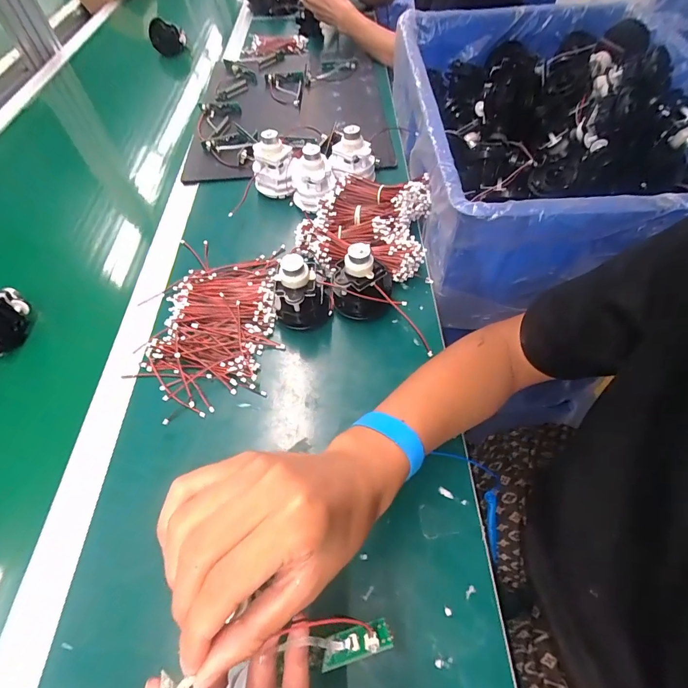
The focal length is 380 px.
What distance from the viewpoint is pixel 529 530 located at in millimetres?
442

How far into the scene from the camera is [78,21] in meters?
1.185

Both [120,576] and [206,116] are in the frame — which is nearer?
[120,576]

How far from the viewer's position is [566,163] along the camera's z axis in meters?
0.590

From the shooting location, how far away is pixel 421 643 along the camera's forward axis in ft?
0.947

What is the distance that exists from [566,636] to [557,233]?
39.9 centimetres

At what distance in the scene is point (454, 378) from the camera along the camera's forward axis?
1.110 feet

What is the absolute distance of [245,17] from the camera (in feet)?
3.973

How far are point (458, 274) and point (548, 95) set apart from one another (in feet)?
1.314

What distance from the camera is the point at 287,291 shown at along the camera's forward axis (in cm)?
41.3

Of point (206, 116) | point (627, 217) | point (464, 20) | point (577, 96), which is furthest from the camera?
point (206, 116)

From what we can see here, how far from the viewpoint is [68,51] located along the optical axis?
1.010 m

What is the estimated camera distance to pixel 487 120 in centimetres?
63.4

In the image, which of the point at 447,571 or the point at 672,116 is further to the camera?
the point at 672,116

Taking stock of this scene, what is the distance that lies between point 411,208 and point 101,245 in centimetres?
146.7

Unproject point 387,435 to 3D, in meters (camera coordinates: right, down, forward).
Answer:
(0.031, 0.066, 0.275)

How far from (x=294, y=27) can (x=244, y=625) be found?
150.1cm

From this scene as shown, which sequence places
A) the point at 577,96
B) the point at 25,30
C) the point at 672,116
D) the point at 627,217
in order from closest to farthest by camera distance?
the point at 627,217, the point at 672,116, the point at 577,96, the point at 25,30

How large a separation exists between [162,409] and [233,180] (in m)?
0.404

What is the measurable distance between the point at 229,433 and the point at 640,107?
2.199 ft

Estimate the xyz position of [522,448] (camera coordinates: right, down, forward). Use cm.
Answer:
(24.8, 14.6, 53.1)

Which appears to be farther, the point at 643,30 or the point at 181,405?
the point at 643,30

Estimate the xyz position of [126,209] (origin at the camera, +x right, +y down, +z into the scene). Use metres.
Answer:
(-0.798, -0.492, 1.397)
